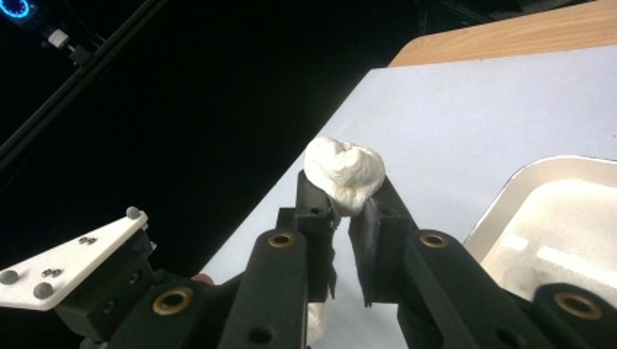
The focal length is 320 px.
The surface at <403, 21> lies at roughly 1.180 meters from the camera.
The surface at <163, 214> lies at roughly 1.005 meters from the camera.
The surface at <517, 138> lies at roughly 0.262 meters from the camera.
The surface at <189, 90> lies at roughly 0.947 meters from the camera.
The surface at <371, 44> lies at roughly 1.144 meters from the camera.
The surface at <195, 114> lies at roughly 0.968 meters from the camera.
